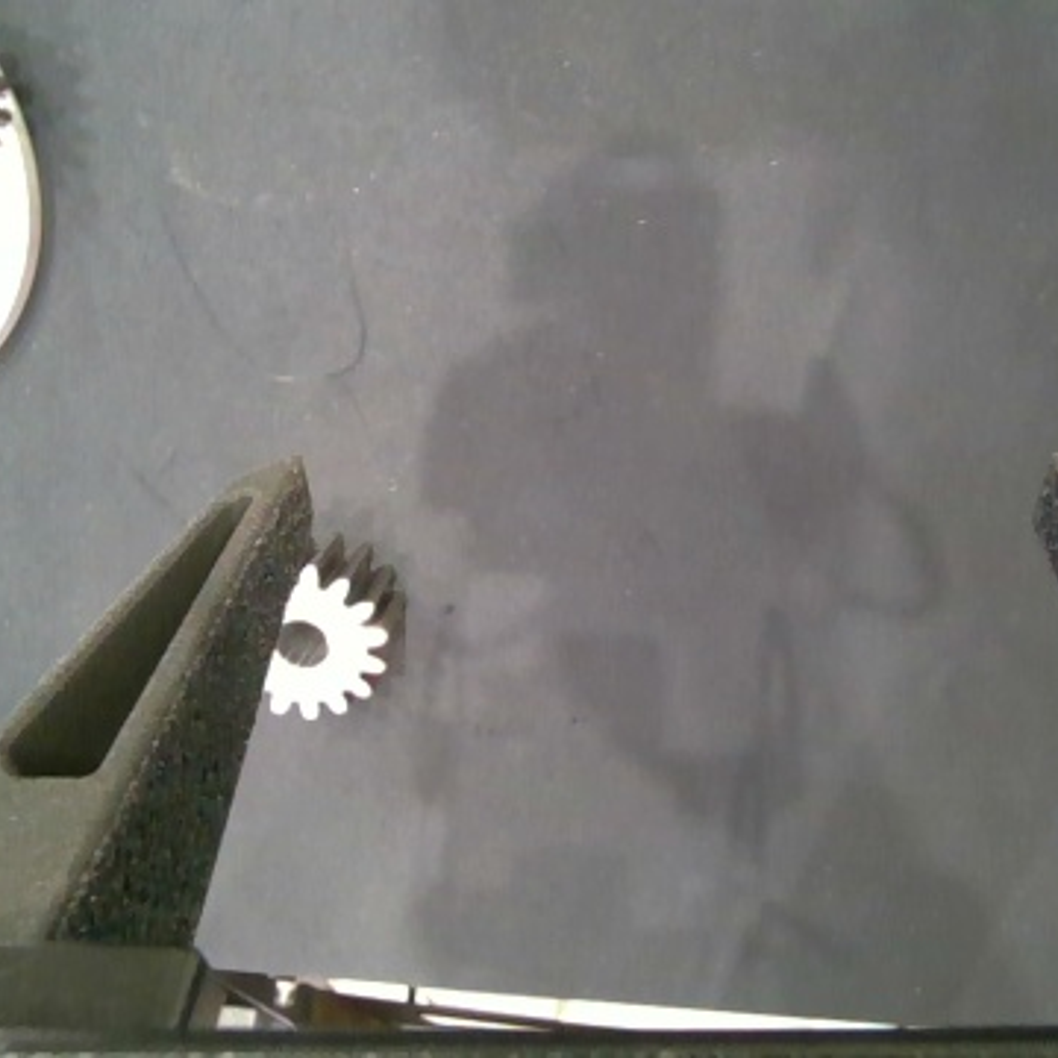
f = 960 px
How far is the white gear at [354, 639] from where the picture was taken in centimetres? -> 28.0 cm
